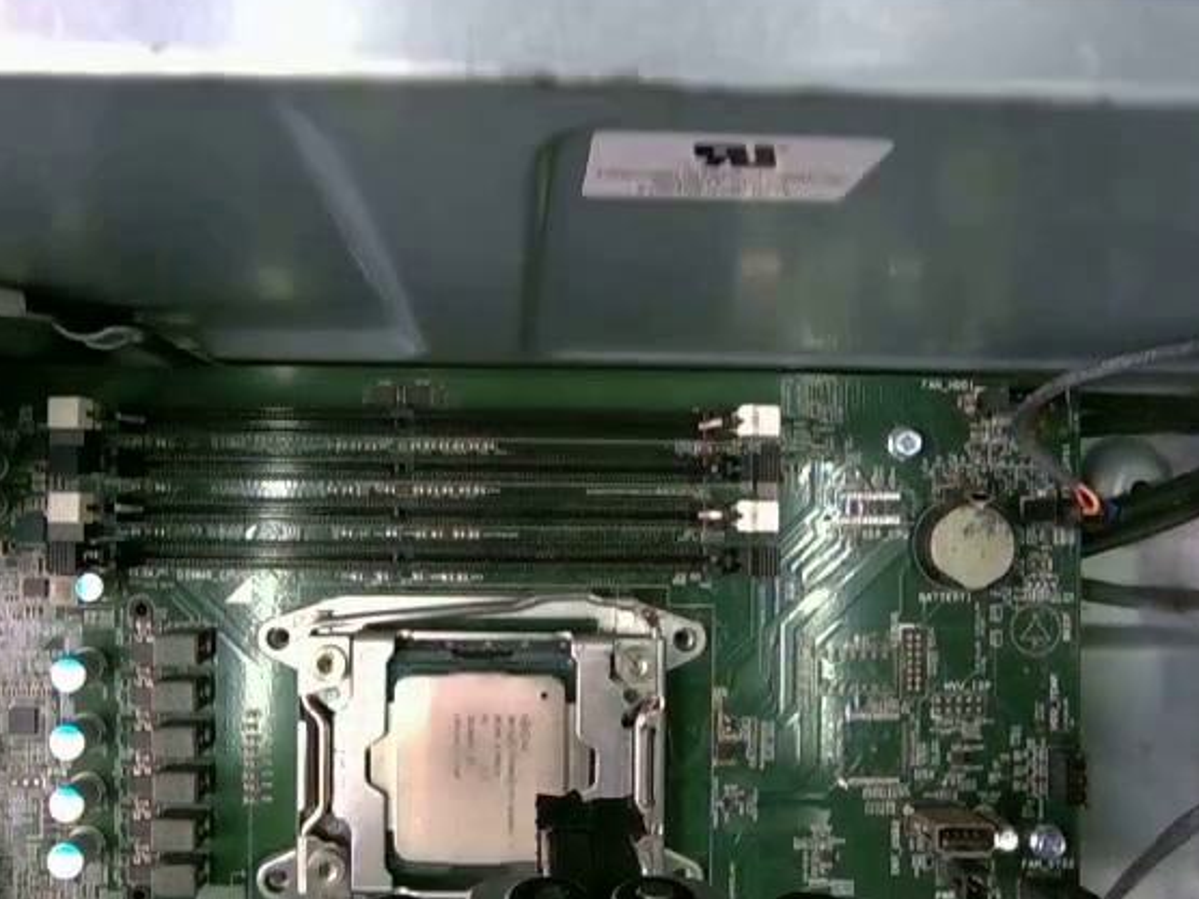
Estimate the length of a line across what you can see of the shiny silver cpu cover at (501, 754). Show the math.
Physical size ≈ 8.2 cm
Edges: (298, 754), (663, 754)
Size in pixels = 663 − 298 = 365 px
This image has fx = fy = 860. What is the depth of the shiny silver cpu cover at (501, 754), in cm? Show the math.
Depth = focal length × physical size / size in pixels = 860 × 8.2 / 365 = 19.3 cm
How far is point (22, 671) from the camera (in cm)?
19.5
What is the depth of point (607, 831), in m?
0.138
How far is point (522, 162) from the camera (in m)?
0.089
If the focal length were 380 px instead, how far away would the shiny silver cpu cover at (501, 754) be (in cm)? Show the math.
Depth = focal length × physical size / size in pixels = 380 × 8.2 / 365 = 8.5 cm
